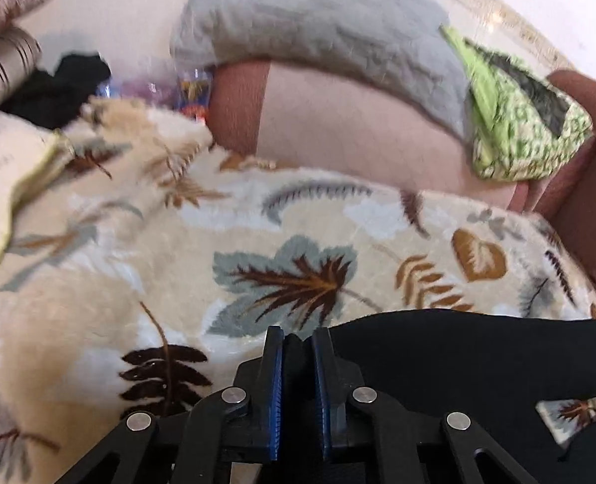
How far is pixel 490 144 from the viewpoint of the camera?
0.520 metres

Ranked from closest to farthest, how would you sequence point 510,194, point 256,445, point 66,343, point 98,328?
point 256,445 → point 66,343 → point 98,328 → point 510,194

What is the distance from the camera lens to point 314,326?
0.236 meters

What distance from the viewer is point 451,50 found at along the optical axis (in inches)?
19.08

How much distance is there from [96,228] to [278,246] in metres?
0.175

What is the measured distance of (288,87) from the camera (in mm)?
485

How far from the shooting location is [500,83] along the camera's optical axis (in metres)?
0.487

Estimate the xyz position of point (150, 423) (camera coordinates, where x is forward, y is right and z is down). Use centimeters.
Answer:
(6.2, -3.8, 4.6)

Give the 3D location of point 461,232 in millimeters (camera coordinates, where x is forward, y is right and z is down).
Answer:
(465, 275, -19)

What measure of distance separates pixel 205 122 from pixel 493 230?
0.576 meters

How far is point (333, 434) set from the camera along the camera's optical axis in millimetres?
64

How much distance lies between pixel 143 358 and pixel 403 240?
0.330 metres

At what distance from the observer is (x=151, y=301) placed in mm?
212

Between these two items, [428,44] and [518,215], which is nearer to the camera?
[428,44]

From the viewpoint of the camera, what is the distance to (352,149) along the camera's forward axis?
0.538m

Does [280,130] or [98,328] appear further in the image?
[280,130]

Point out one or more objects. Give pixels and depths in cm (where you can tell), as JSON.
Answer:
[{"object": "black pants", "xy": [473, 357]}, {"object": "grey quilt", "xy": [323, 28], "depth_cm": 42.1}, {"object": "dark garment", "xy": [64, 82], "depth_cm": 37.5}, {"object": "green patterned blanket", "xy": [518, 123], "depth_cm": 47.9}]

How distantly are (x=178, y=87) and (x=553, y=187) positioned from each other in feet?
3.109
